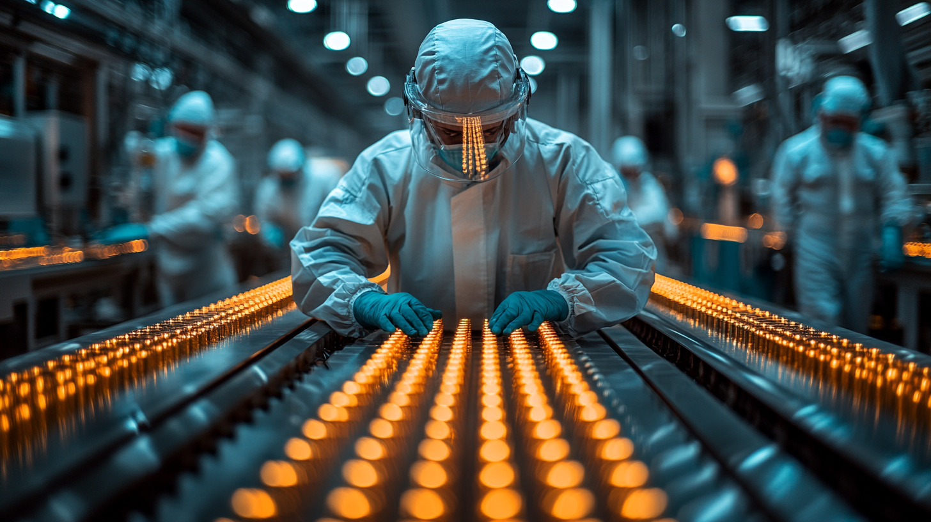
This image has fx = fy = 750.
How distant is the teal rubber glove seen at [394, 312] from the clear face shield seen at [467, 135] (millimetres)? Approximately 361 mm
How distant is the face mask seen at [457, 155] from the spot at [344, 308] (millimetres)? Approximately 366 mm
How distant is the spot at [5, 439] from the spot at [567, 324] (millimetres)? Approximately 929 mm
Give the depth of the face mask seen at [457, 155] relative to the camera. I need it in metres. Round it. Approximately 1.46 m
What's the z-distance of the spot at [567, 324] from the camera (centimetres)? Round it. Approximately 145 cm
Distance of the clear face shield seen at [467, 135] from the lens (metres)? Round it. Approximately 1.43 m
